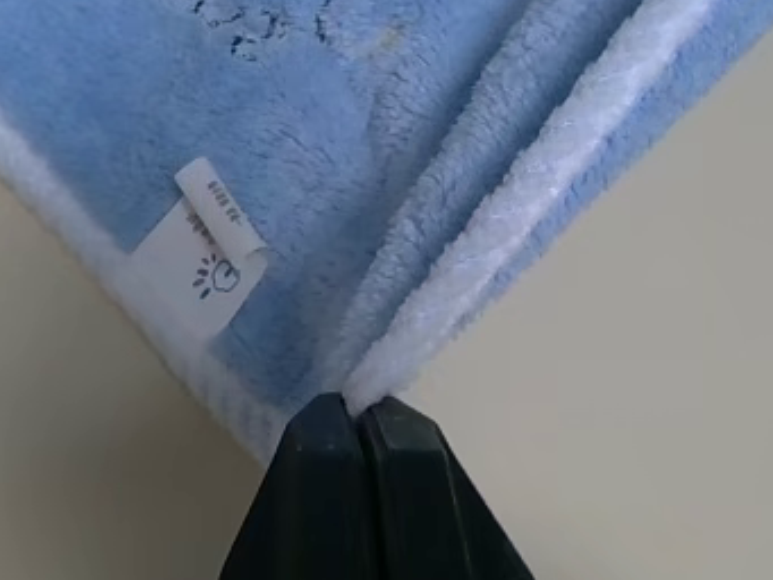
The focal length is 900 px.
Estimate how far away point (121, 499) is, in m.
0.168
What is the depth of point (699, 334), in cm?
16.8
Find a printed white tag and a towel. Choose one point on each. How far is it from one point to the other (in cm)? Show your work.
Printed white tag: pixel (184, 266), depth ≈ 15.4 cm
Towel: pixel (304, 46), depth ≈ 15.4 cm
Offset in the image plane ≈ 4.3 cm
Depth offset = 15.4 - 15.4 = 0.0 cm
Straight-line distance = √(offset in the image plane² + depth offset²) = √(4.3² + 0.0²) = 4.3 cm
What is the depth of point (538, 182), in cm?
12.3
